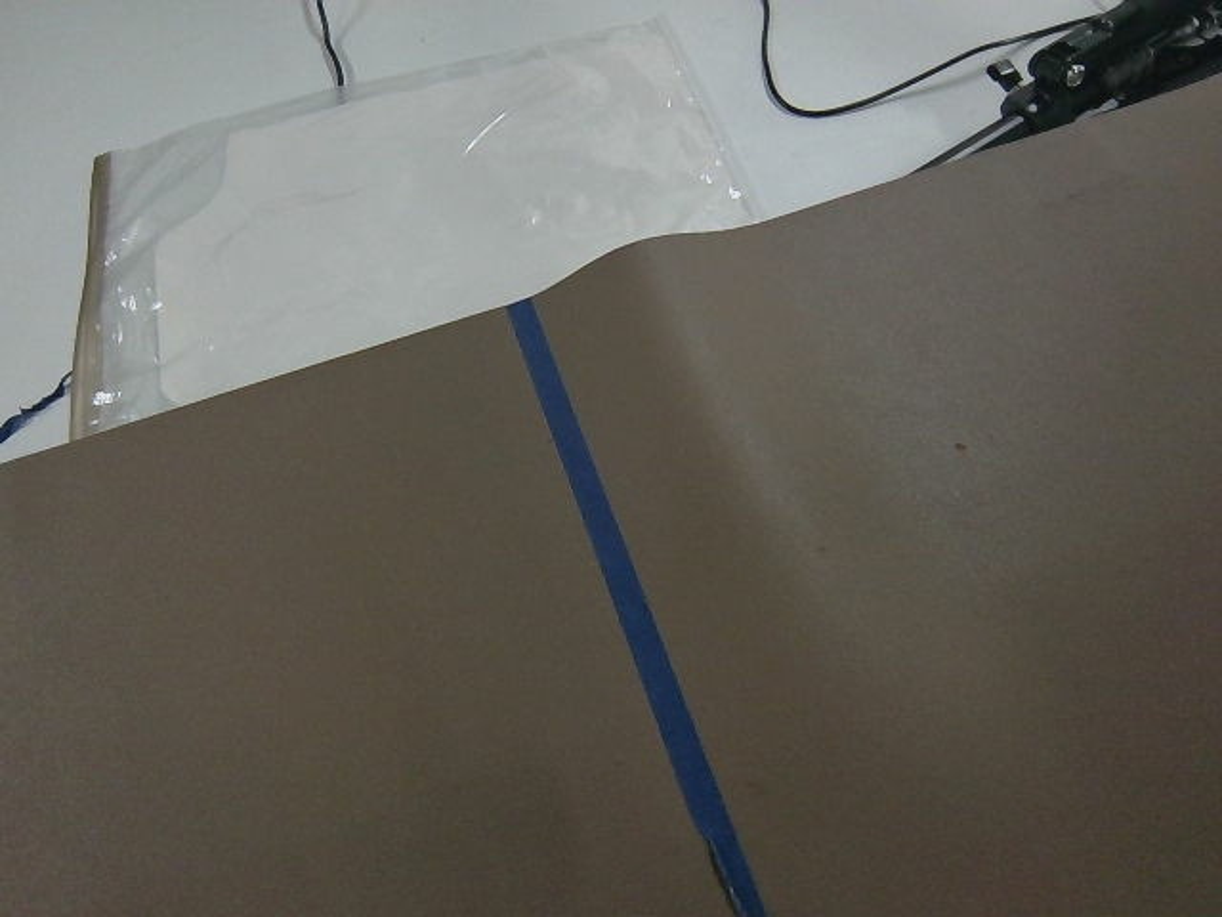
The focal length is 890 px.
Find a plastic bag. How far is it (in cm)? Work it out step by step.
Location: (277, 239)
Endpoints: (85, 298), (699, 106)
Size in the image = √((699 − 85)² + (298 − 106)²) = 643 px
True size ≈ 37.4 cm
Distance from the camera = focal length × true size ÷ size in the image = 890 × 37.4 ÷ 643 = 51.8 cm
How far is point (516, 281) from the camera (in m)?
0.486
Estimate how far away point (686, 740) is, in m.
0.259
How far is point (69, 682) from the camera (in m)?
0.285
